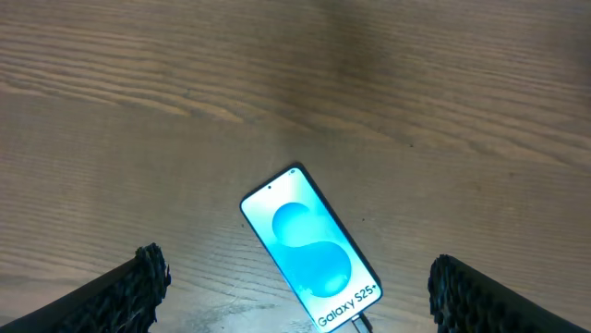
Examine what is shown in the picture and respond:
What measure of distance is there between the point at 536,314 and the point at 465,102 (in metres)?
0.306

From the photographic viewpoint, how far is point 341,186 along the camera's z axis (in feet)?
1.023

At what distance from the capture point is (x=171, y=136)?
318 millimetres

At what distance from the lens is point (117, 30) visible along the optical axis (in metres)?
0.330

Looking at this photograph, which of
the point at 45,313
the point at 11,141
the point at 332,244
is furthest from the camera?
the point at 11,141

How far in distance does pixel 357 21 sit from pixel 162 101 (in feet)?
0.753

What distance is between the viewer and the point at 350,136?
31.7cm

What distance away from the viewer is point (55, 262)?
1.007 ft

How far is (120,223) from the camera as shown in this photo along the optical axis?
1.017ft

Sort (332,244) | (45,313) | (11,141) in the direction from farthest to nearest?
(11,141) > (332,244) > (45,313)

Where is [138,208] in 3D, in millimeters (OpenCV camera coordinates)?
(-166, 43, 311)

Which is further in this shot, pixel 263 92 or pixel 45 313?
pixel 263 92

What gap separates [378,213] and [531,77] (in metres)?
0.224

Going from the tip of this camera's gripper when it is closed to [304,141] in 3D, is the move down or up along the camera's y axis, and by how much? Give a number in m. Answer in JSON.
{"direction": "up", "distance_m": 0.060}

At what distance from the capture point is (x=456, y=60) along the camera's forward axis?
324 millimetres

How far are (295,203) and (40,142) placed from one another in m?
0.282

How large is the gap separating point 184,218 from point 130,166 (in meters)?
0.080

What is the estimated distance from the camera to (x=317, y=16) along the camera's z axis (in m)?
0.330

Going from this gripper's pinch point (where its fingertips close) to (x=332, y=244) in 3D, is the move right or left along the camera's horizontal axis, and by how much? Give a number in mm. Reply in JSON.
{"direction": "right", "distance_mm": 36}

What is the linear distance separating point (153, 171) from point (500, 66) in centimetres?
39.0

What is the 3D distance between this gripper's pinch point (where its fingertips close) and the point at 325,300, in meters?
0.224

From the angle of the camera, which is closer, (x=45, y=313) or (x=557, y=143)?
(x=45, y=313)

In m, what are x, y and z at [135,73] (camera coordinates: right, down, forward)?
(-0.177, -0.102, 0.325)

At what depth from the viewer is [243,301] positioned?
30.2 centimetres

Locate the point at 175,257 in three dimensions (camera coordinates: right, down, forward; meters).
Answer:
(-0.125, 0.093, 0.306)

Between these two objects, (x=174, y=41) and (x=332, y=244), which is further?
(x=174, y=41)

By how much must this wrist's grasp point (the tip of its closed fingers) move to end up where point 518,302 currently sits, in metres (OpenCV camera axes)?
(0.050, -0.004, -0.030)
